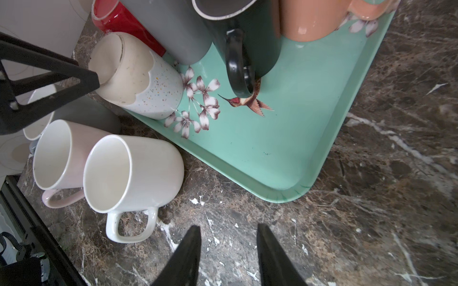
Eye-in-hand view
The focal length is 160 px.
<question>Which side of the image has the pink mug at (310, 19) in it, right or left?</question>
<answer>right</answer>
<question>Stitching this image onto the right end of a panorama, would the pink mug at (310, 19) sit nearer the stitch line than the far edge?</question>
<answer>no</answer>
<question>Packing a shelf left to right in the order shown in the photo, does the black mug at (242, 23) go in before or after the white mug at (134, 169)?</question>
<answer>after</answer>
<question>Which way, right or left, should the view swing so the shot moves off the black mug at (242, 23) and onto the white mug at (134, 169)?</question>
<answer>left</answer>
